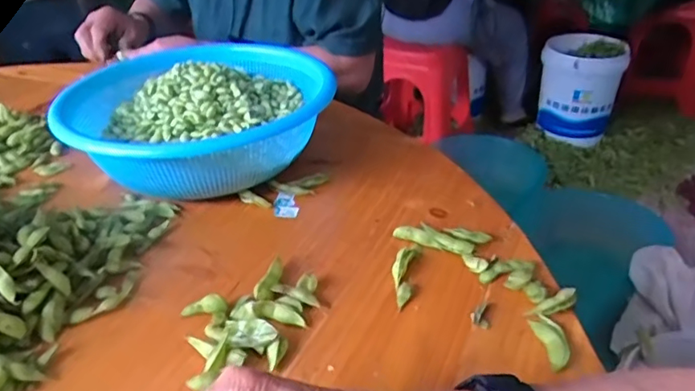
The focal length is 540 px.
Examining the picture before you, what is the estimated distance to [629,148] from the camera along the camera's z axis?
2243 mm

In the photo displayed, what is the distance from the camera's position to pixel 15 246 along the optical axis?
42.1 centimetres

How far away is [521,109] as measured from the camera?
7.933ft

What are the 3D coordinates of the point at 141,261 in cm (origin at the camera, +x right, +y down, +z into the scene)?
(-18.3, 5.9, 48.0)

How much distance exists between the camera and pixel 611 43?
2.31 meters

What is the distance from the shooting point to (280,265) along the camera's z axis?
0.45 m

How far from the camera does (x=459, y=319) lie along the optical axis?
1.340ft

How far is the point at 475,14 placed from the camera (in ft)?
6.09

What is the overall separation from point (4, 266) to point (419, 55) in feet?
5.63

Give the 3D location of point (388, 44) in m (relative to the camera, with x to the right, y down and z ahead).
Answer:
(0.145, -0.535, 1.927)

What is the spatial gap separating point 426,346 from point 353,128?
1.250 feet

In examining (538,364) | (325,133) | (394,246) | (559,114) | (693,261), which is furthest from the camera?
(559,114)

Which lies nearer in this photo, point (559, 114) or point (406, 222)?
point (406, 222)

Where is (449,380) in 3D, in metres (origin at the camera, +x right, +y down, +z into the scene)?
(0.070, 0.128, 0.373)

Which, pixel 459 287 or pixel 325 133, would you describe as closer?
pixel 459 287

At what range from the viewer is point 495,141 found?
2082mm

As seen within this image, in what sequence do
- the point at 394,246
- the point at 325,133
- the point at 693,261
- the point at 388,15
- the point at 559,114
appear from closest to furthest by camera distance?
the point at 394,246 → the point at 325,133 → the point at 693,261 → the point at 388,15 → the point at 559,114

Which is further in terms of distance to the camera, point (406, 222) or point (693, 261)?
point (693, 261)

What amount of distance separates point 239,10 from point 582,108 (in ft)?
5.72

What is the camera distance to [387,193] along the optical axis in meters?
0.57

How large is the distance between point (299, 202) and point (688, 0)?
2.37 m

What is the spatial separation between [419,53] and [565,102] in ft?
2.22

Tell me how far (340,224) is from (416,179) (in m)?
0.10
